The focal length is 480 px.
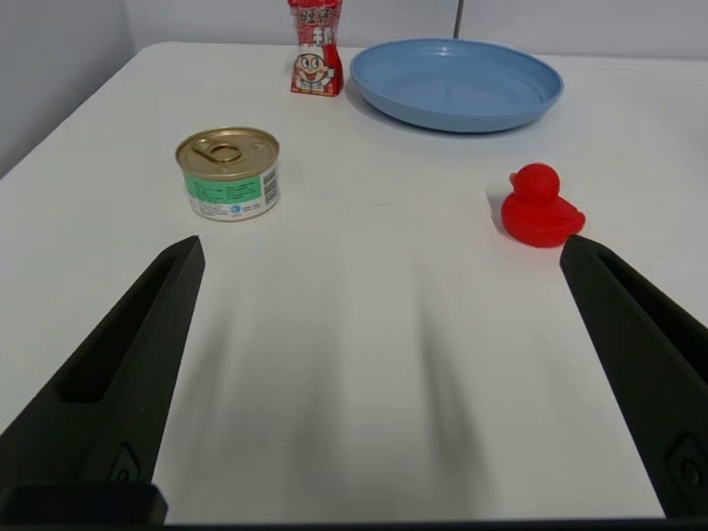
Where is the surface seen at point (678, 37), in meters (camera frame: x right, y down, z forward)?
(0.395, -0.278, 0.577)

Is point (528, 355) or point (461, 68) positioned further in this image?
point (461, 68)

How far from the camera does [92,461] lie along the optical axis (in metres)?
0.064

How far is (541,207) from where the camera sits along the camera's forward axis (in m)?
0.292

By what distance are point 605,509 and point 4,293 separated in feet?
0.997

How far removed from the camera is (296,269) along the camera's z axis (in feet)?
0.902

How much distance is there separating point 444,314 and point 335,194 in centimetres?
13.0

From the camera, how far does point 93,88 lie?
50.9cm

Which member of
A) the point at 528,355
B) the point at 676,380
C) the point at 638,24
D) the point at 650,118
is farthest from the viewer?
the point at 638,24

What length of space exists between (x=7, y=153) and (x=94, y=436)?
1.365 ft

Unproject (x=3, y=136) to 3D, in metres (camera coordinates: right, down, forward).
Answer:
(-0.281, -0.104, 0.378)

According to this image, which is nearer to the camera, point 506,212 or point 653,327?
point 653,327

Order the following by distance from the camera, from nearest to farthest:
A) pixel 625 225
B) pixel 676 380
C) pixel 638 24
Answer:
pixel 676 380 < pixel 625 225 < pixel 638 24

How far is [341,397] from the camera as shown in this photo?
21.0 cm

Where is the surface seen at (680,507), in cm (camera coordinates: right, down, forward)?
(5.4, 4.0, 7.8)

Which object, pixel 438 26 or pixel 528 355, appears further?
pixel 438 26

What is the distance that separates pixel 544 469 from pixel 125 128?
0.402m

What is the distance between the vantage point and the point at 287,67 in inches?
20.87

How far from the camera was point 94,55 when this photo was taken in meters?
0.510

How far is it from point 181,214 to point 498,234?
20.7 centimetres

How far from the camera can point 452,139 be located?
404 mm

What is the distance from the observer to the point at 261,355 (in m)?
0.227

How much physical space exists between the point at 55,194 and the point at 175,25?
351 millimetres
